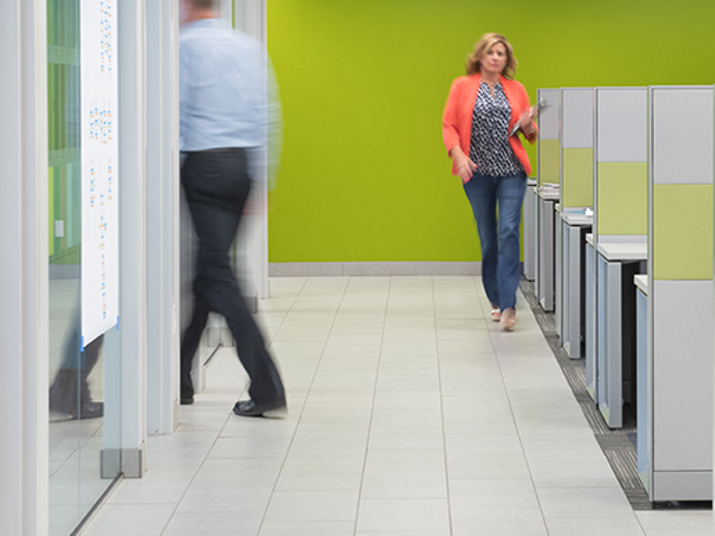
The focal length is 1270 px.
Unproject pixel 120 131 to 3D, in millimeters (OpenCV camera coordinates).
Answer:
(-775, -447, 4178)

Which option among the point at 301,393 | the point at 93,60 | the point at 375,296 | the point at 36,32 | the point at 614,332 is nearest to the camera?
the point at 36,32

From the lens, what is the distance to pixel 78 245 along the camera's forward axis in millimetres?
3651

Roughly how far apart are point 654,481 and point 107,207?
189cm

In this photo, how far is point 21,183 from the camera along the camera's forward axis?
2.96 meters

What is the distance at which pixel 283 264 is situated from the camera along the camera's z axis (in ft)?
32.4

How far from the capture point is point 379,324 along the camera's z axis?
24.6 ft

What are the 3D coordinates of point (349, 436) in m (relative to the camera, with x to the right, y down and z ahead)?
(-0.03, 0.63, 4.82)

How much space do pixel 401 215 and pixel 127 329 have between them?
5.77 meters

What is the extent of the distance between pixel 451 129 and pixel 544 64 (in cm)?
288

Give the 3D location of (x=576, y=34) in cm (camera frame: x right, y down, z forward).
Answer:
(169, -180, 969)

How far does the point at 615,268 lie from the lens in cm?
460

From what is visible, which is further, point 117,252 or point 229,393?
point 229,393

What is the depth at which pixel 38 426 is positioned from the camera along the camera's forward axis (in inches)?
123

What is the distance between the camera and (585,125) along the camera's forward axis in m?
6.73

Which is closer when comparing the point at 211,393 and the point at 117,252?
the point at 117,252

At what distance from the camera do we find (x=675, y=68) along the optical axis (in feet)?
31.7

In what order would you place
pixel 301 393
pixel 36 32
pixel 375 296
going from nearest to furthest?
pixel 36 32 → pixel 301 393 → pixel 375 296

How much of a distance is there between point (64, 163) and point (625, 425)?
252 cm

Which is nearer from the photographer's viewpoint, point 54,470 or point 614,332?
point 54,470

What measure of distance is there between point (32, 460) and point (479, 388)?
114 inches

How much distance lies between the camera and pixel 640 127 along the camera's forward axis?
5.08 metres

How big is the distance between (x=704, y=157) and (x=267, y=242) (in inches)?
216
